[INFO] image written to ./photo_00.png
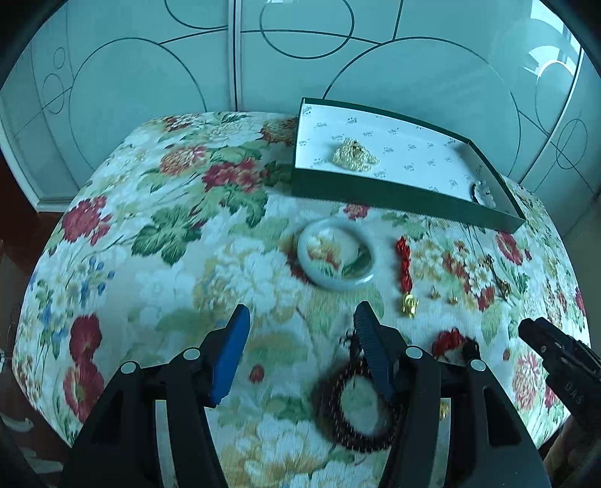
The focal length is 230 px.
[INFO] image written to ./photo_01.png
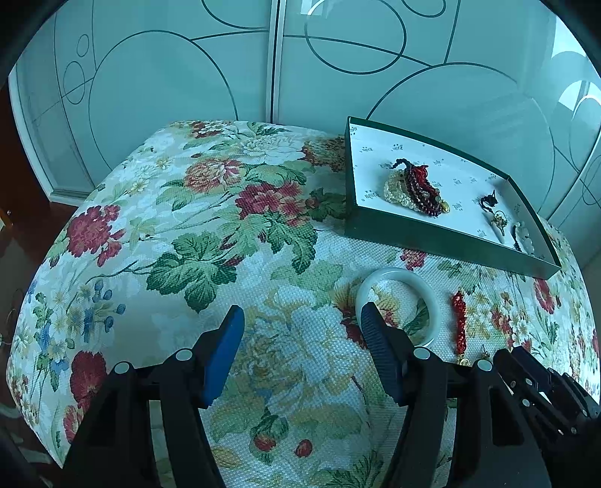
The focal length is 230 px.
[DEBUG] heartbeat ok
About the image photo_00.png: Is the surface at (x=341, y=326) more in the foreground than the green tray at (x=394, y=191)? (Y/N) Y
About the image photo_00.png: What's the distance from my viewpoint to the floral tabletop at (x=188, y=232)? 0.189 metres
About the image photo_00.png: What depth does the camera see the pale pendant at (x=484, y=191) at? 0.274 metres
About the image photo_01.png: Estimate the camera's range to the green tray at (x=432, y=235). 0.171 metres
